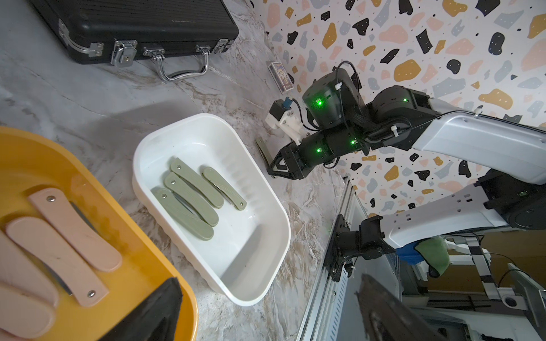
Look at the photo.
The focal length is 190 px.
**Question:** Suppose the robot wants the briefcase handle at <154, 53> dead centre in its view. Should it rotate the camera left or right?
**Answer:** Left

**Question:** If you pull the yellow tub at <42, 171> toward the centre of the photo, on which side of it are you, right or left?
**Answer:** Right

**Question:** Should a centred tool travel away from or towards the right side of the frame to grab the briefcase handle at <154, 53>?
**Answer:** Away from

